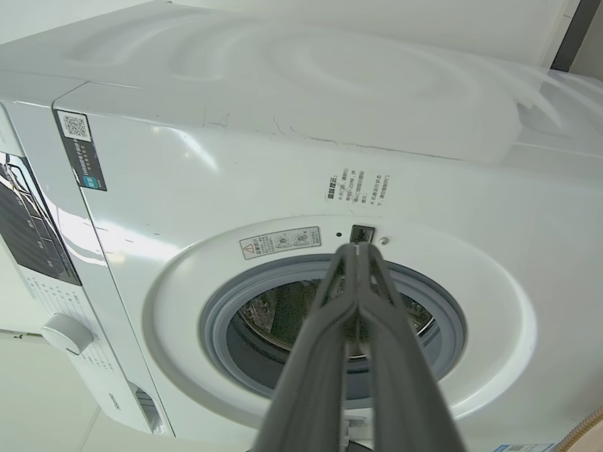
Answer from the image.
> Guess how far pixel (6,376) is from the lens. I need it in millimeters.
about 1168 millimeters
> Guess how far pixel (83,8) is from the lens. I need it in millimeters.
about 750 millimeters
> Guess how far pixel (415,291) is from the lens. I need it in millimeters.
about 370 millimeters
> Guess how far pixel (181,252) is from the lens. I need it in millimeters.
about 347 millimeters
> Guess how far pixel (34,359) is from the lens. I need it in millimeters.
about 1215 millimeters
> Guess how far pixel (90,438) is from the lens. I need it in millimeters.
about 1017 millimeters
